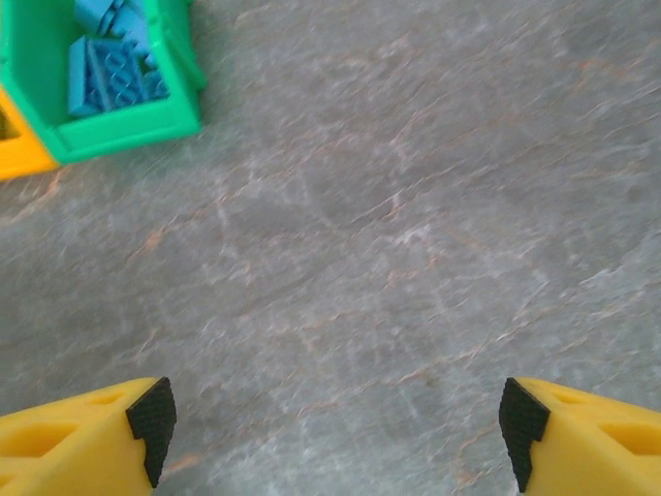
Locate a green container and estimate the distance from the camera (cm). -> x=129, y=129, 30.4 cm
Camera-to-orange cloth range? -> This image doesn't seem to have an orange cloth in it.
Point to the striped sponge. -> I can't answer that: there isn't a striped sponge in the photo.
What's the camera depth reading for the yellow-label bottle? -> This image doesn't seem to have a yellow-label bottle in it.
